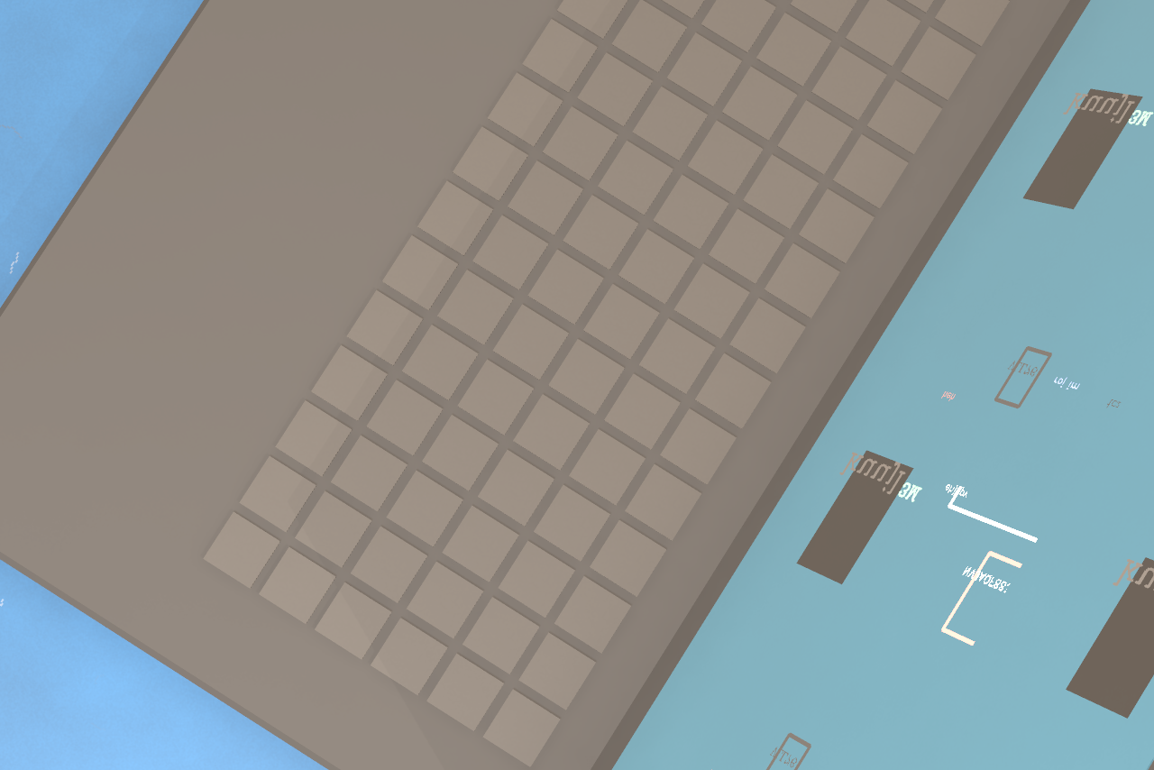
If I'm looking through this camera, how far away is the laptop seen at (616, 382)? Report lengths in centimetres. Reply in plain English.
The laptop seen at (616, 382) is at a depth of 77.9 centimetres.

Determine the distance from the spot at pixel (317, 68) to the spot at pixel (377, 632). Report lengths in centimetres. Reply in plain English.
The actual distance between the spot at pixel (317, 68) and the spot at pixel (377, 632) is close to 16.6 centimetres.

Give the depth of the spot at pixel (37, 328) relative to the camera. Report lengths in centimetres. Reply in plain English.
The camera depth at the spot at pixel (37, 328) is 78.1 centimetres.

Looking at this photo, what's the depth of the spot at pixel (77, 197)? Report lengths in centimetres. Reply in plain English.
Measured from the camera, the spot at pixel (77, 197) is 78.6 centimetres away.

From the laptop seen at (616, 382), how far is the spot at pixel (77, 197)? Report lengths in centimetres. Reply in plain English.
The distance of the laptop seen at (616, 382) from the spot at pixel (77, 197) is about 16.7 centimetres.

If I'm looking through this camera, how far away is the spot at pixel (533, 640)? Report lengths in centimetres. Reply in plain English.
The camera sees the spot at pixel (533, 640) at a depth of 77.0 centimetres.

